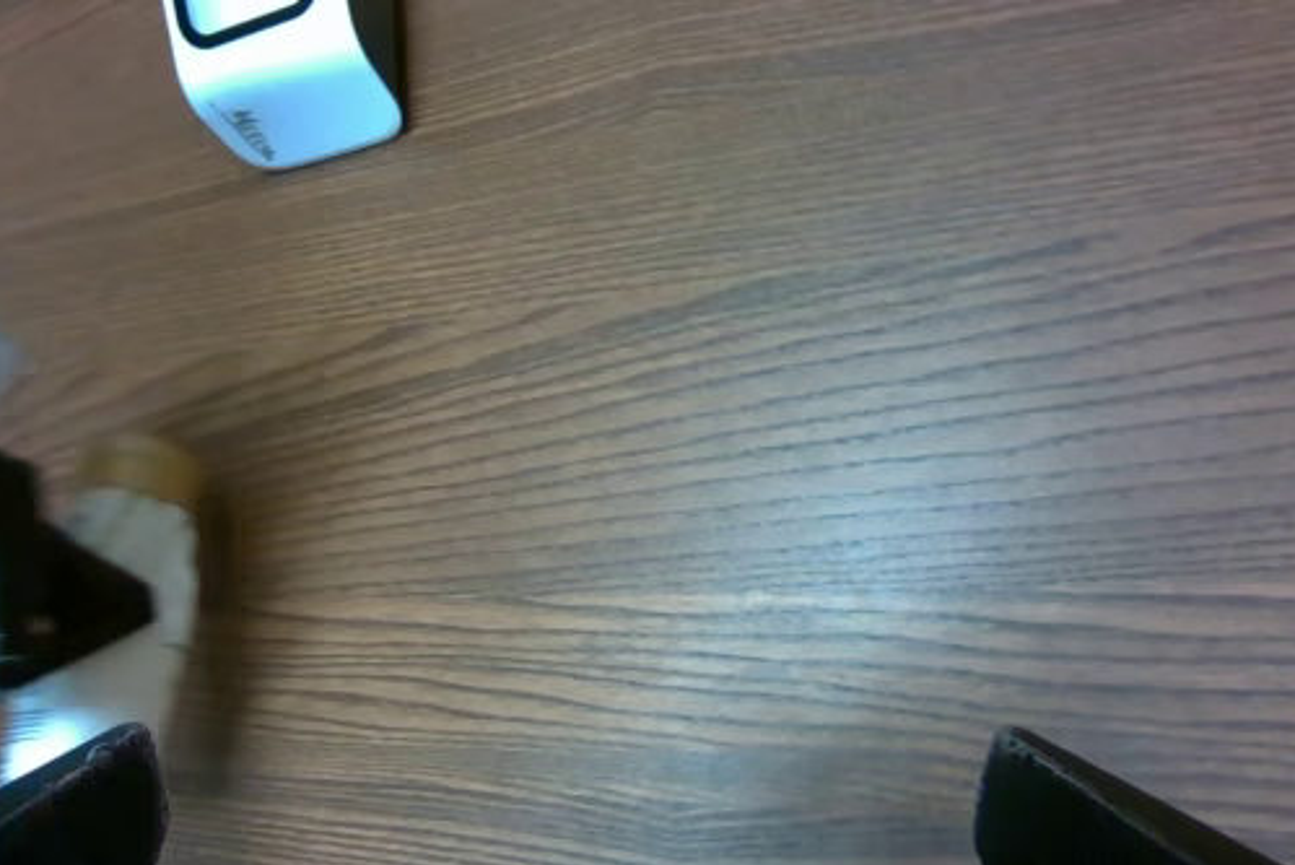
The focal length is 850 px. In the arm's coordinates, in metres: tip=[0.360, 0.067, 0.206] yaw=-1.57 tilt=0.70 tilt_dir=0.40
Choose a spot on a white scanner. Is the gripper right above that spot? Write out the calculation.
White scanner: pixel (289, 63)
Spot straight below the gripper: (760, 686)
Error right in the image: about -0.179 m
Error up in the image: about 0.252 m
Image right, in the arm's axes = (cos(yaw), sin(yaw)) = (cos(-1.57), sin(-1.57)) = (0.001, -1.000)
Image up, in the arm's axes = (-sin(yaw), cos(yaw)) = (1.000, 0.001)
Move = error right * image right + error up * image up = -0.179 * (0.001, -1.000) + 0.252 * (1.000, 0.001) = (0.252, 0.179) m
New position = tip + move = (0.360, 0.067) + (0.252, 0.179) = (0.612, 0.246) m
Distance to move = sqrt(0.252^2 + 0.179^2) = 0.309 m
Lined up (within 0.02 m)? 0.309 >= 0.02, so no
